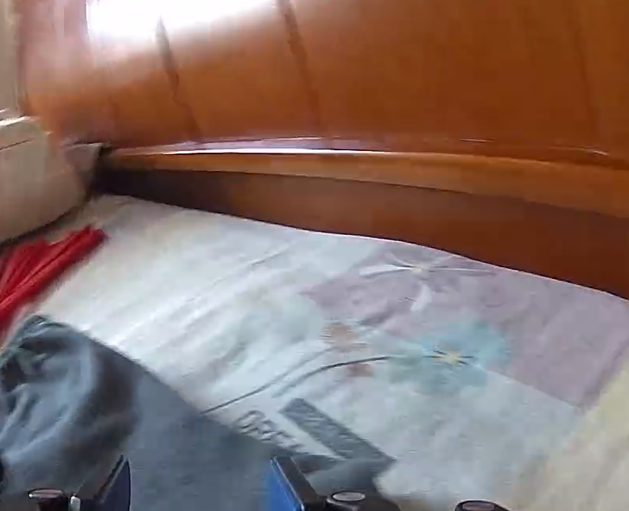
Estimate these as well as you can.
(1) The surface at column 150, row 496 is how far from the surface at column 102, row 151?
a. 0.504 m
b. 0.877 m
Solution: b
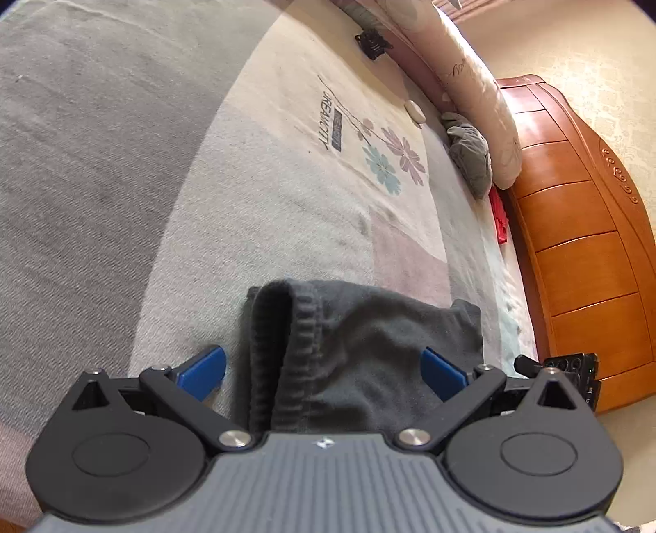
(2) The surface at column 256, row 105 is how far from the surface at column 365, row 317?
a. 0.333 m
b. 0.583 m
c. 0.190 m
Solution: c
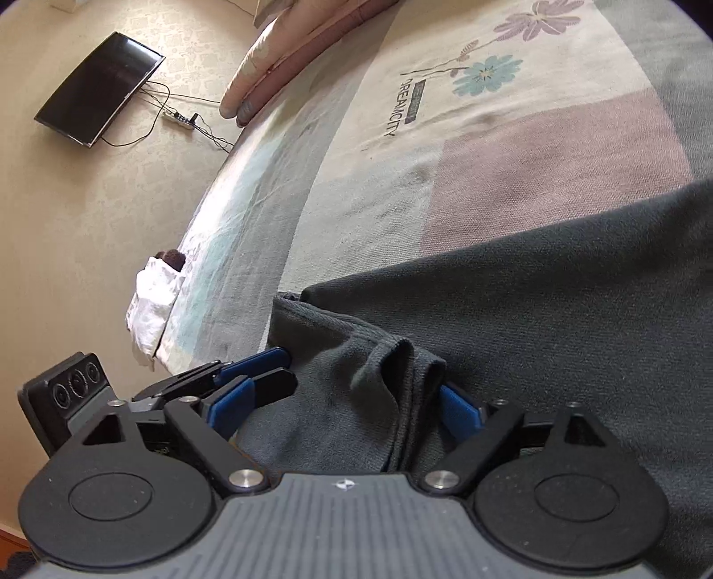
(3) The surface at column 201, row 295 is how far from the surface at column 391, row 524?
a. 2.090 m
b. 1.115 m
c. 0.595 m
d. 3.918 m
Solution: c
